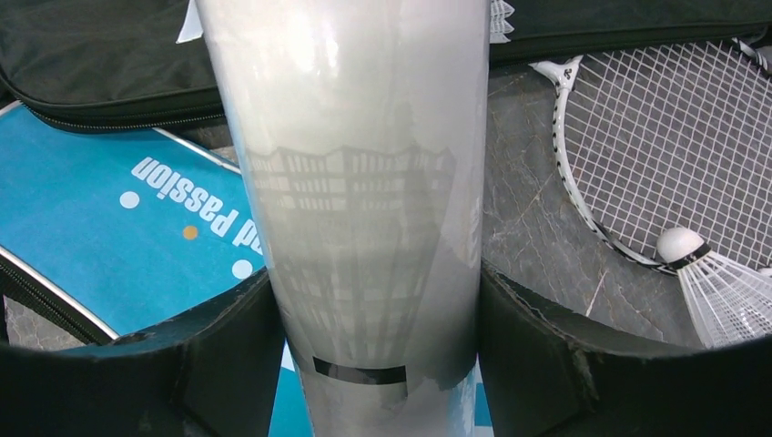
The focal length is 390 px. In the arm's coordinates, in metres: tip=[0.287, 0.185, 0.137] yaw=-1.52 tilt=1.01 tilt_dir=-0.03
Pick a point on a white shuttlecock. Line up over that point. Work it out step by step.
White shuttlecock: at (727, 290)
Going straight down, the gripper lands at: (379, 264)
Gap right in the picture: about 0.234 m
Gap up in the picture: about -0.017 m
Picture right, in the arm's axes = (cos(yaw), sin(yaw)) = (cos(-1.52), sin(-1.52)) = (0.051, -0.999)
Picture up, in the arm's axes = (-sin(yaw), cos(yaw)) = (0.999, 0.051)
Move = gap right * picture right + gap up * picture up = 0.234 * (0.051, -0.999) + (-0.017) * (0.999, 0.051) = (-0.005, -0.235) m
Target = tip + move = (0.287, 0.185) + (-0.005, -0.235) = (0.282, -0.050) m
Distance to move = sqrt((-0.005)^2 + (-0.235)^2) = 0.235 m
Lined up already (within 0.02 m)? 0.235 >= 0.02, so no
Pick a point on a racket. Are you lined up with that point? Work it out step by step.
Racket: at (663, 131)
Going straight down, the gripper lands at: (379, 264)
Gap right in the picture: about 0.234 m
Gap up in the picture: about 0.102 m
Picture right, in the arm's axes = (cos(yaw), sin(yaw)) = (cos(-1.52), sin(-1.52)) = (0.051, -0.999)
Picture up, in the arm's axes = (-sin(yaw), cos(yaw)) = (0.999, 0.051)
Move = gap right * picture right + gap up * picture up = 0.234 * (0.051, -0.999) + 0.102 * (0.999, 0.051) = (0.114, -0.229) m
Target = tip + move = (0.287, 0.185) + (0.114, -0.229) = (0.401, -0.044) m
Distance to move = sqrt(0.114^2 + (-0.229)^2) = 0.256 m
Lined up (within 0.02 m)? 0.256 >= 0.02, so no
